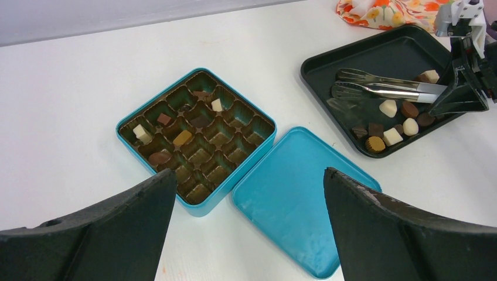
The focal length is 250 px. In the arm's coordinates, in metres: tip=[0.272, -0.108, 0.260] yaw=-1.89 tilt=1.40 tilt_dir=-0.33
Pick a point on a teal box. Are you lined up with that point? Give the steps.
Teal box: pixel (211, 161)
Spot straight below the gripper: (242, 238)
Error right in the picture ≈ -0.051 m
Error up in the picture ≈ 0.114 m
Picture right, in the arm's axes = (cos(yaw), sin(yaw)) = (cos(-1.89), sin(-1.89)) = (-0.314, -0.949)
Picture up, in the arm's axes = (-sin(yaw), cos(yaw)) = (0.949, -0.314)
Move = error right · picture right + error up · picture up = -0.051 · (-0.314, -0.949) + 0.114 · (0.949, -0.314) = (0.124, 0.013) m
Goal = tip + move = (0.272, -0.108) + (0.124, 0.013) = (0.396, -0.095) m
Distance to move = √(0.124² + 0.013²) = 0.125 m
Lined up (within 0.02 m)? 0.125 ≥ 0.02, so no
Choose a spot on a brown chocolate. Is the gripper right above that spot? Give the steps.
Brown chocolate: pixel (409, 110)
Spot straight below the gripper: (242, 238)
Error right in the picture ≈ 0.313 m
Error up in the picture ≈ 0.225 m
Picture right, in the arm's axes = (cos(yaw), sin(yaw)) = (cos(-1.89), sin(-1.89)) = (-0.314, -0.949)
Picture up, in the arm's axes = (-sin(yaw), cos(yaw)) = (0.949, -0.314)
Move = error right · picture right + error up · picture up = 0.313 · (-0.314, -0.949) + 0.225 · (0.949, -0.314) = (0.115, -0.368) m
Goal = tip + move = (0.272, -0.108) + (0.115, -0.368) = (0.387, -0.476) m
Distance to move = √(0.115² + (-0.368)²) = 0.386 m
Lined up (within 0.02 m)? 0.386 ≥ 0.02, so no
